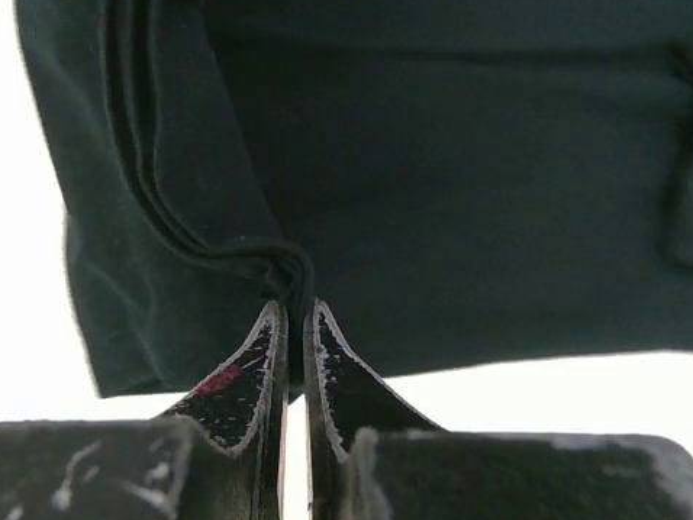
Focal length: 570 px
The range from the camera to the spot at <492, 128> is 24 cm.
The distance from the camera to the spot at <651, 309> is 28 cm.
In the comparison between the spot at <34, 241> and the spot at <496, 219>, the closer to the camera is the spot at <34, 241>.
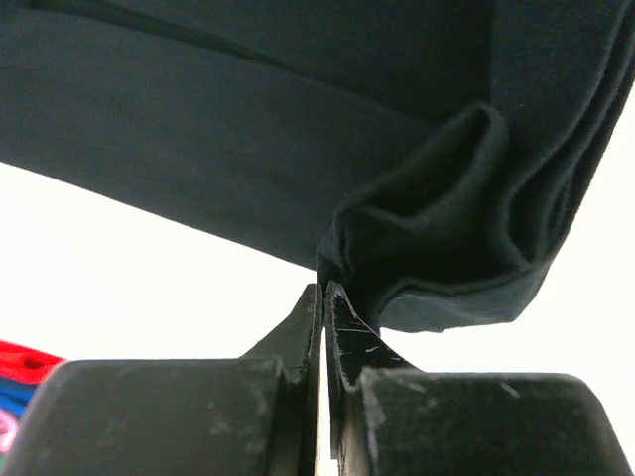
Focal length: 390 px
The range from the camera to the spot at <293, 175> is 21 cm.
The distance from the camera to the spot at <175, 106> is 21 cm.
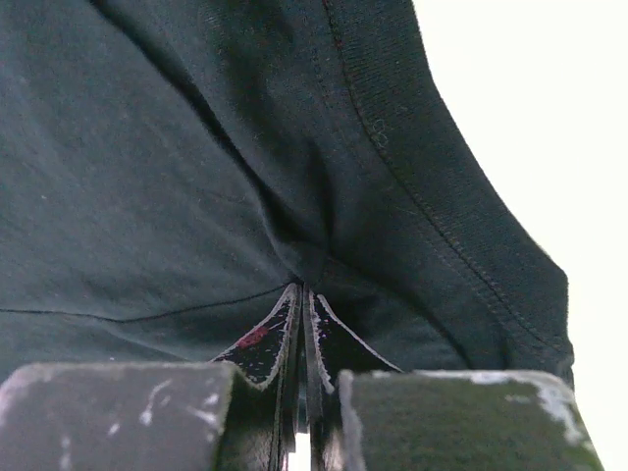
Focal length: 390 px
The range from the camera to the spot at <478, 93> is 10 cm.
The distance from the camera to the spot at <616, 279> is 12 cm.
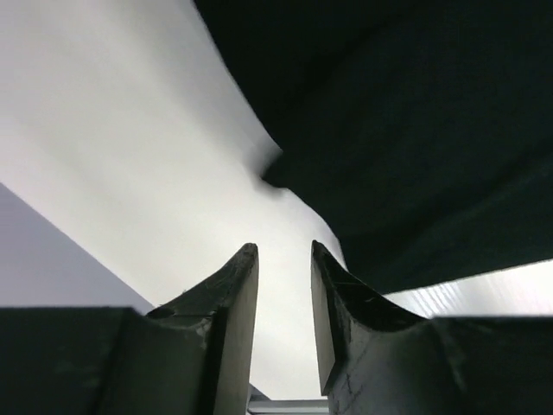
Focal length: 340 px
The range from the camera to the spot at <206, 78> is 16 cm.
The distance from the camera to the spot at <101, 258> is 30 cm.
